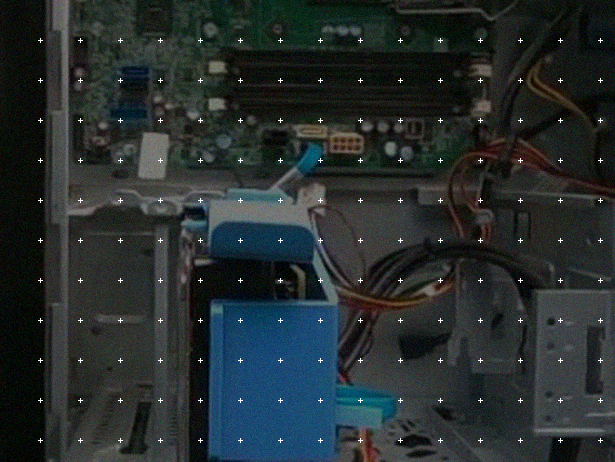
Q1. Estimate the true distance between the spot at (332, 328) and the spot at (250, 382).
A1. 1.5 cm

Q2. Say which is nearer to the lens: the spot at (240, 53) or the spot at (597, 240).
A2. the spot at (597, 240)

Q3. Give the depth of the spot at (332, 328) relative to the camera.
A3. 12.5 cm

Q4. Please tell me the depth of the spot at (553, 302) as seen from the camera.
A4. 33.9 cm

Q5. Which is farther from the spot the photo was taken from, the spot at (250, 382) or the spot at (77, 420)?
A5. the spot at (77, 420)

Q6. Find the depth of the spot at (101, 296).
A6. 46.7 cm

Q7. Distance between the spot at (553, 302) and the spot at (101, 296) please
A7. 25.6 cm

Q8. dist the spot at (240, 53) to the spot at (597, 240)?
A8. 21.1 cm

